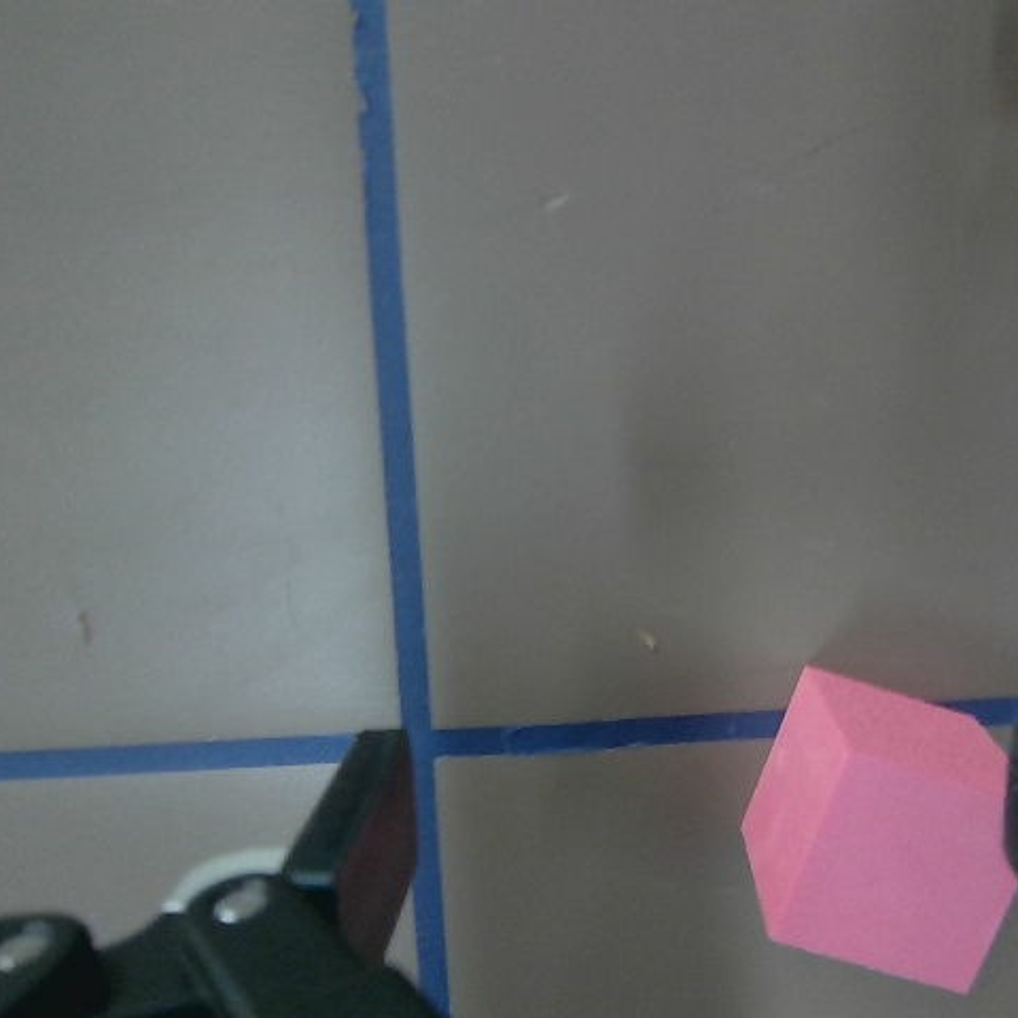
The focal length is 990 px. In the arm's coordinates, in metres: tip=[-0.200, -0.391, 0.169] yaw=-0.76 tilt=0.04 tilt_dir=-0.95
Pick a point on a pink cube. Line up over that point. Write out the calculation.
Pink cube: pixel (870, 828)
Where the gripper would land: (664, 524)
Offset right in the image ~ 0.050 m
Offset up in the image ~ -0.068 m
Image right, in the arm's axes = (cos(yaw), sin(yaw)) = (cos(-0.76), sin(-0.76)) = (0.725, -0.689)
Image up, in the arm's axes = (-sin(yaw), cos(yaw)) = (0.689, 0.725)
Move = offset right * image right + offset up * image up = 0.050 * (0.725, -0.689) + (-0.068) * (0.689, 0.725) = (-0.011, -0.084) m
New position = tip + move = (-0.200, -0.391) + (-0.011, -0.084) = (-0.211, -0.475) m
Length of the move = sqrt((-0.011)**2 + (-0.084)**2) = 0.085 m
Lined up to begin with (within 0.02 m)? 0.085 >= 0.02, so no
